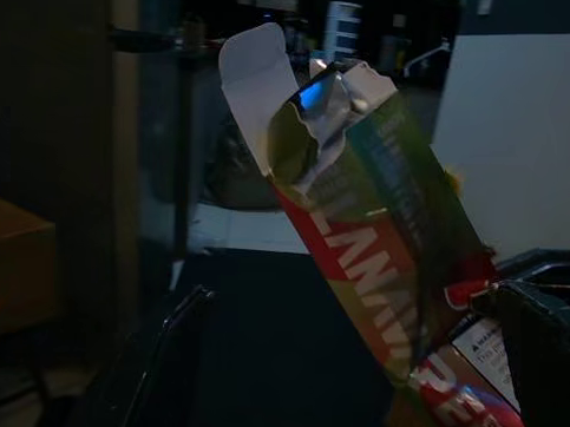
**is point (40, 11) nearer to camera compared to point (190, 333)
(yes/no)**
No

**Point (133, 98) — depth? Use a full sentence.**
The depth of point (133, 98) is 100.3 centimeters.

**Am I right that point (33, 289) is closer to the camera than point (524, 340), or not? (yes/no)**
No

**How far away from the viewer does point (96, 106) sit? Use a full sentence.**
The camera sees point (96, 106) at a depth of 98.3 centimeters.

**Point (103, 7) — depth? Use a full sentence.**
Point (103, 7) appears at a camera distance of 95.0 centimeters.

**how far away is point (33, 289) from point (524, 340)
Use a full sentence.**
A string stretched from point (524, 340) to point (33, 289) would measure 93.8 centimeters.

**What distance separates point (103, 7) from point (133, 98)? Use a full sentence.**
The distance of point (103, 7) from point (133, 98) is about 17.0 centimeters.

